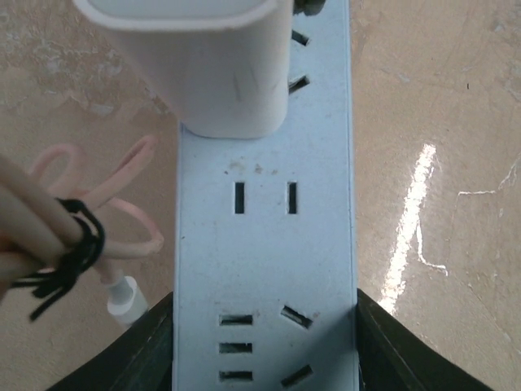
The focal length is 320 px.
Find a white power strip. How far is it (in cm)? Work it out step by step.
Pixel: (264, 301)
Edge pixels: (177, 195), (352, 195)
Apparent size = 352 - 177 = 175 px
Actual size ~ 4.3 cm
Distance = focal length * actual size / apparent size = 320 * 4.3 / 175 = 7.9 cm
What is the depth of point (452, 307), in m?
0.17
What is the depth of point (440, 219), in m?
0.18
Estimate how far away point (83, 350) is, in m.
0.15
